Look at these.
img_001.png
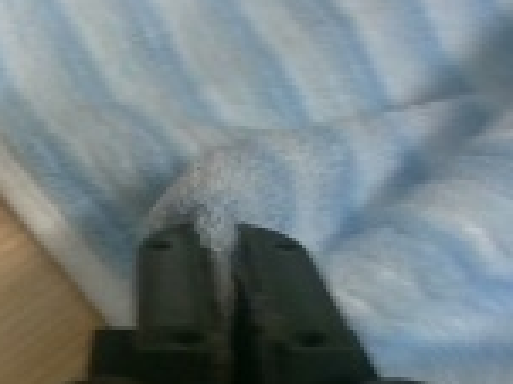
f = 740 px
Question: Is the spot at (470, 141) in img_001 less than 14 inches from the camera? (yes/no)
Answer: yes

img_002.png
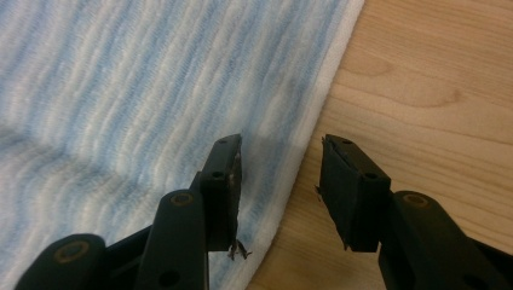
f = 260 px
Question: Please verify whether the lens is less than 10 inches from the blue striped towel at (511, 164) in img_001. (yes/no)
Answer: yes

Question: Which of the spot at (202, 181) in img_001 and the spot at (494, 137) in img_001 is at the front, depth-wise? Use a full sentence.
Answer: Of the spot at (202, 181) in img_001 and the spot at (494, 137) in img_001, the one in front from the camera's view is the spot at (202, 181) in img_001.

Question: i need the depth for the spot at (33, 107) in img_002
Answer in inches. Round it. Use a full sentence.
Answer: In camera coordinates, the spot at (33, 107) in img_002 has a depth of 5 inches.

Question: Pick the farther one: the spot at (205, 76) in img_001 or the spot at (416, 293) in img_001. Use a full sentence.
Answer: Depth comparison of the spot at (205, 76) in img_001 and the spot at (416, 293) in img_001: the farther is the spot at (205, 76) in img_001.

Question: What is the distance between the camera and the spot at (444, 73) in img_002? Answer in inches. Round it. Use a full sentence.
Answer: Looking through the camera, the spot at (444, 73) in img_002 is about 5 inches away.

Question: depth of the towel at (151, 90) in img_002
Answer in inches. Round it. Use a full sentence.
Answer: The towel at (151, 90) in img_002 lies at roughly 5 inches from the camera.

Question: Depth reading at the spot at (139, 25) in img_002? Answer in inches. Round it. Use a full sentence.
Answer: The distance from the camera to the spot at (139, 25) in img_002 comes out to 5 inches.

